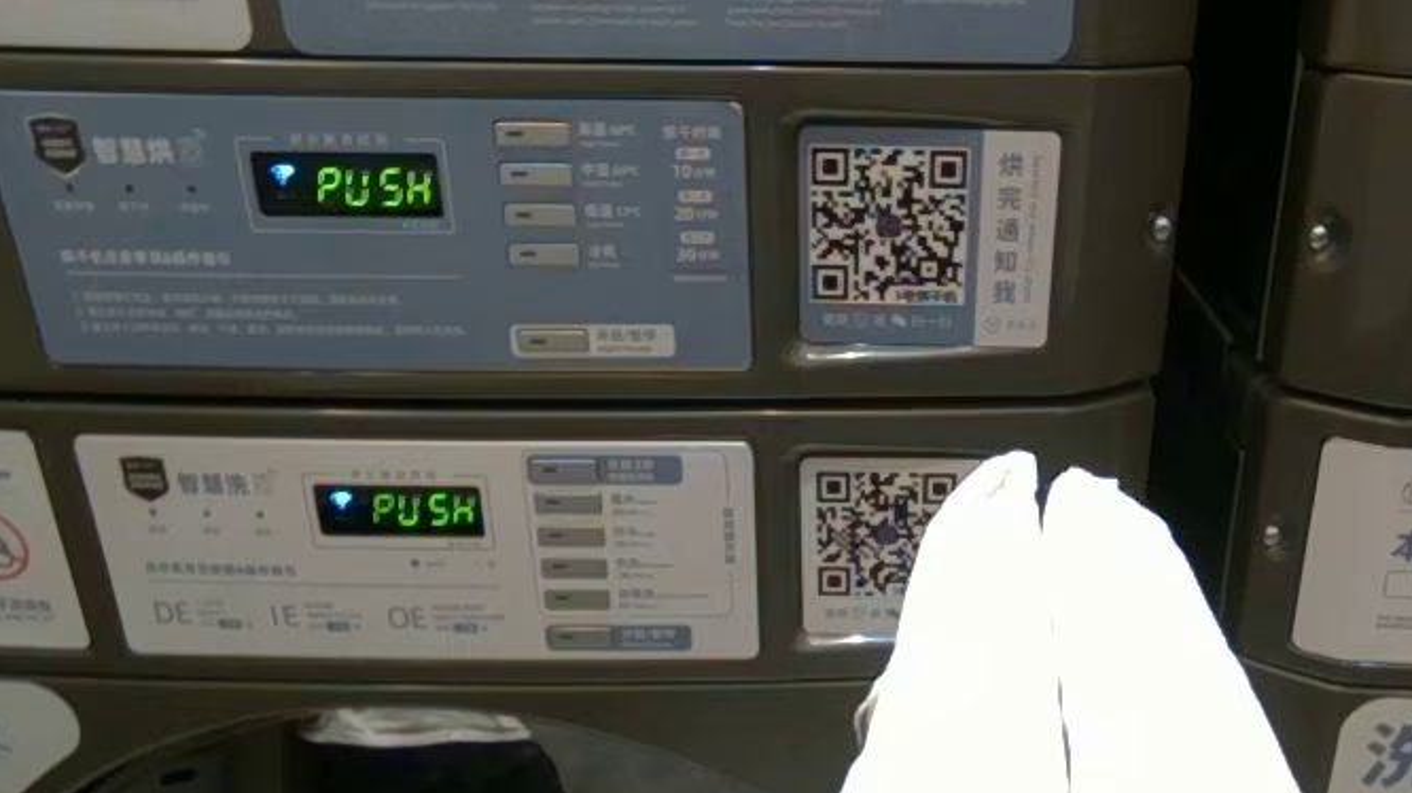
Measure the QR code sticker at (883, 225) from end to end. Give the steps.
Actual span: about 6.3 cm
Opposite edges: (808, 225), (969, 225)
Span in pixels = 969 - 808 = 161 px
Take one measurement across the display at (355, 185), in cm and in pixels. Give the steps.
Actual span: about 6.9 cm
Opposite edges: (255, 184), (439, 186)
Span in pixels = sqrt((439 - 255)^2 + (186 - 184)^2) = 184 px
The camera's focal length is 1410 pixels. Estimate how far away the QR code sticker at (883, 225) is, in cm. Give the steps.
Depth = focal length * actual span / span in pixels = 1410 * 6.3 / 161 = 55.2 cm
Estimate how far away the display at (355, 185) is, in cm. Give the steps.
Depth = focal length * actual span / span in pixels = 1410 * 6.9 / 184 = 52.9 cm
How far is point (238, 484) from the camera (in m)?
0.586
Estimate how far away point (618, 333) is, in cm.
55.6
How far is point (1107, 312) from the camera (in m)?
0.575
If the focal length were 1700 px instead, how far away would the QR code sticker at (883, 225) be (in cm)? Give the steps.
Depth = focal length * actual span / span in pixels = 1700 * 6.3 / 161 = 66.5 cm
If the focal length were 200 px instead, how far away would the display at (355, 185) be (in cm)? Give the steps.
Depth = focal length * actual span / span in pixels = 200 * 6.9 / 184 = 7.5 cm
